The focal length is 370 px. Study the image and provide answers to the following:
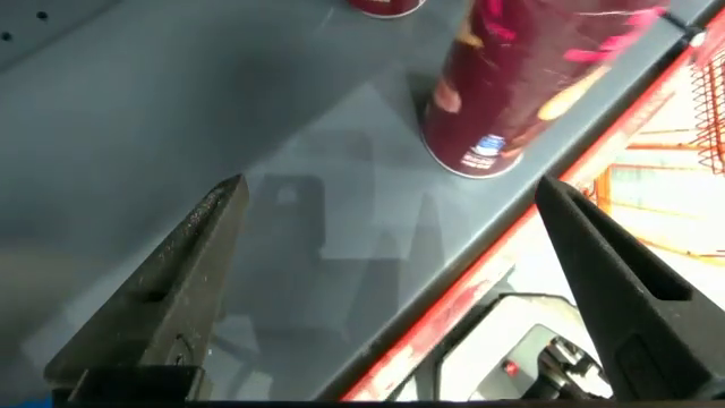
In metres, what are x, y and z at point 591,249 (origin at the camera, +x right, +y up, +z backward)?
(0.059, -0.010, -0.096)

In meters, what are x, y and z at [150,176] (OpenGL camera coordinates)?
(-0.128, 0.021, -0.221)

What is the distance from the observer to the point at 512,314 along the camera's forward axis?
924 millimetres

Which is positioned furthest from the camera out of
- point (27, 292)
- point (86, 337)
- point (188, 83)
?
point (188, 83)

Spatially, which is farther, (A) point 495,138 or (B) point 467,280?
(B) point 467,280

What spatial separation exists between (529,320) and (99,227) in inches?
37.36

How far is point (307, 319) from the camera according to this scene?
0.198 meters

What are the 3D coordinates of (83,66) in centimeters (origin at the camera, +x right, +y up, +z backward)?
(-18.6, 9.6, -24.2)

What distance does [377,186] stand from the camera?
221 mm

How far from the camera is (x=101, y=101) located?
23.5 centimetres

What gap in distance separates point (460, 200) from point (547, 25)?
11.5 centimetres

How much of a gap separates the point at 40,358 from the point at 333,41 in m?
0.249

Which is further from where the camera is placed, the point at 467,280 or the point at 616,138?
the point at 616,138

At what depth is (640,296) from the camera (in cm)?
7.9

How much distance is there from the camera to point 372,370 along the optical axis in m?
0.194

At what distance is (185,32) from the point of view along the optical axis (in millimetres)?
250

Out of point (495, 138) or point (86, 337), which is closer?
point (86, 337)

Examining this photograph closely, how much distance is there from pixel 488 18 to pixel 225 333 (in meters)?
0.189

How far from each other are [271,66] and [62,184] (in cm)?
14.5

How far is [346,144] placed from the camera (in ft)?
0.749

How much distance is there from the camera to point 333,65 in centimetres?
24.5

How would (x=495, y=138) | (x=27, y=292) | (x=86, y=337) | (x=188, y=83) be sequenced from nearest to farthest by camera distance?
(x=86, y=337), (x=495, y=138), (x=27, y=292), (x=188, y=83)

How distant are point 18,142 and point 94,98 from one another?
2.01 inches
